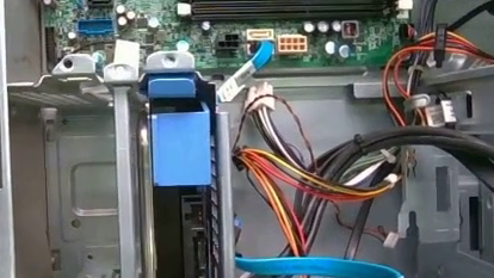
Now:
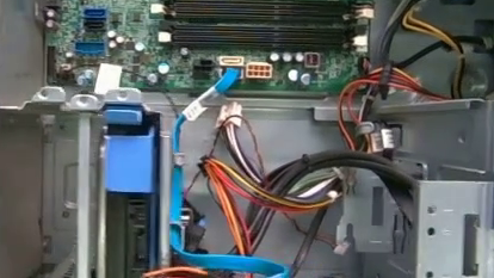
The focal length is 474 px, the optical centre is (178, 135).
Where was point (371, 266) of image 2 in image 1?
[428, 259]
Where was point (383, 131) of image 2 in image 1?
[443, 103]
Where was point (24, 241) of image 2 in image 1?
[34, 258]
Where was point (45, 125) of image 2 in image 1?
[46, 121]
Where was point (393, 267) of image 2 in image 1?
[465, 258]
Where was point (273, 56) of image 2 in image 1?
[308, 27]
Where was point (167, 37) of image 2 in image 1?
[187, 9]
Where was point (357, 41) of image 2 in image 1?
[401, 4]
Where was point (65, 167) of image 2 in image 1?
[71, 169]
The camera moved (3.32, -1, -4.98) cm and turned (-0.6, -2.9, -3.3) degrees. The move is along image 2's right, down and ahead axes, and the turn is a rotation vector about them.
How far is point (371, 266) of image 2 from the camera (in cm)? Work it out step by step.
Same point in image 1: (428, 259)
Lens distortion: small
With the camera's turn undone = (428, 259) rotated by (0.6, 2.9, 3.3) degrees = (451, 272)
Shift in x = 451 - 371 = 80 px
Pixels from centre = 451 - 178 = 273 px
Depth = (focal length * move right - pixels from centre * move ahead) / shift = (474 * 3.32 - 273 * (-4.98)) / 80 = (1573.68 - (-1359.54)) / 80 = 2933.22 / 80 = 36.7 cm
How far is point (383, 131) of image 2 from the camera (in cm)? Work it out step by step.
Same point in image 1: (443, 103)
Lens distortion: small
With the camera's turn undone = (443, 103) rotated by (0.6, 2.9, 3.3) degrees = (477, 113)
Shift in x = 477 - 383 = 94 px
Pixels from centre = 477 - 178 = 299 px
Depth = (focal length * move right - pixels from centre * move ahead) / shift = (474 * 3.32 - 299 * (-4.98)) / 94 = (1573.68 - (-1489.02)) / 94 = 3062.7 / 94 = 32.6 cm
